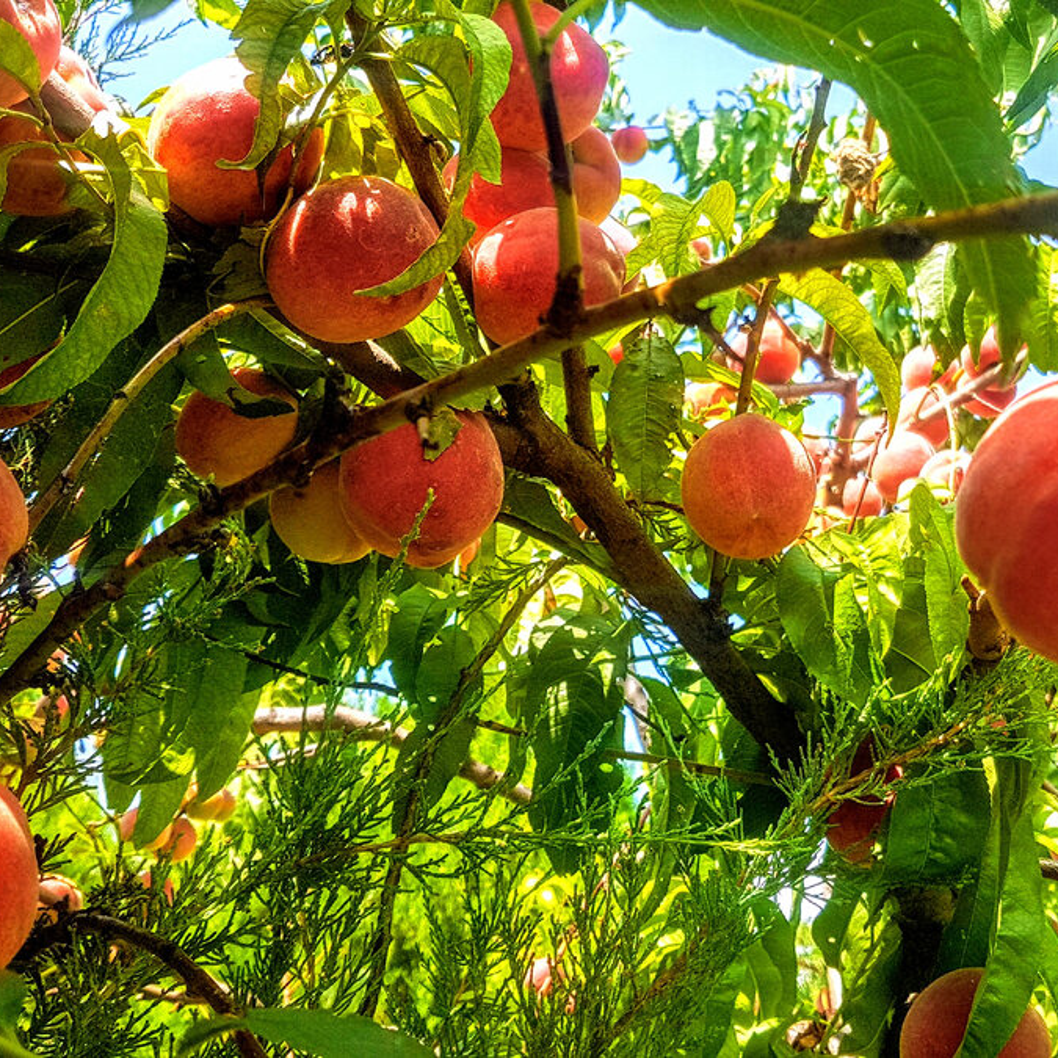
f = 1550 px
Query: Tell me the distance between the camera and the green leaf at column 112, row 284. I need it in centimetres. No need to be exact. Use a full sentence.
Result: By my estimate, the green leaf at column 112, row 284 is 40 cm from the camera.
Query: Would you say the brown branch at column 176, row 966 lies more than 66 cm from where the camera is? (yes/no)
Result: no
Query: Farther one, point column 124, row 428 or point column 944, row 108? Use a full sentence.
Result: Between point column 124, row 428 and point column 944, row 108, the one lying at greater depth is point column 124, row 428.
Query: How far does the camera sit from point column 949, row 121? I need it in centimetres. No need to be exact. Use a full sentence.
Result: The z-distance from the camera to point column 949, row 121 is 33 cm.
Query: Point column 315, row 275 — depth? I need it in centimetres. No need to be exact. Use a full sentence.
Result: Relative to the camera, point column 315, row 275 sits at a depth of 44 cm.
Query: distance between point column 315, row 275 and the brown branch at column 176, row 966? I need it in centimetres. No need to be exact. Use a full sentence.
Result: The distance from point column 315, row 275 to the brown branch at column 176, row 966 is 20 cm.
